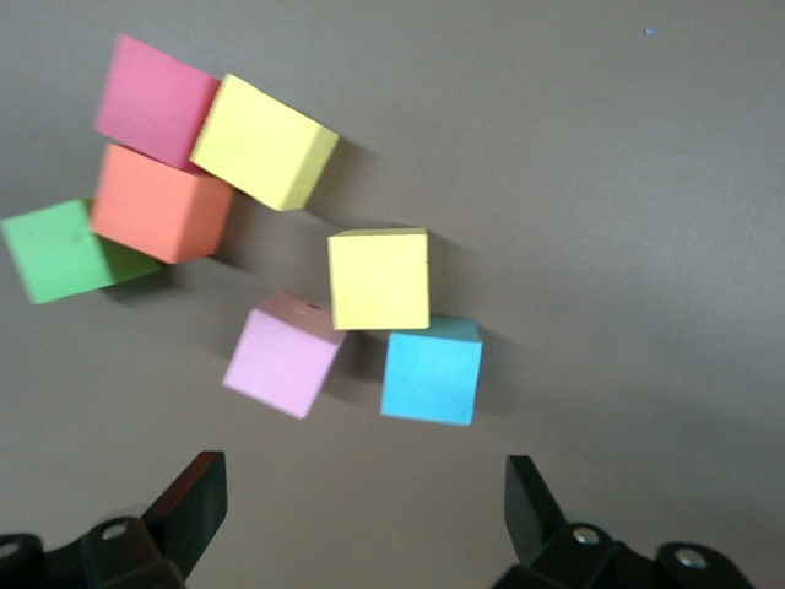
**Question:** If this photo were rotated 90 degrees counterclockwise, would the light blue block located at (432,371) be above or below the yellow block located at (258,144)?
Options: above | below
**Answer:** above

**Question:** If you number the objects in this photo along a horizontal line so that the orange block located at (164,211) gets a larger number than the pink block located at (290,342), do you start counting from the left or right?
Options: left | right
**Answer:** right

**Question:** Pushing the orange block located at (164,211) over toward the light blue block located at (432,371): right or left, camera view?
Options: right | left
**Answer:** right

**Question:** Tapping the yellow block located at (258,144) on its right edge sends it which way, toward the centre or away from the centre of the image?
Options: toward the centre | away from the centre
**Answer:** away from the centre

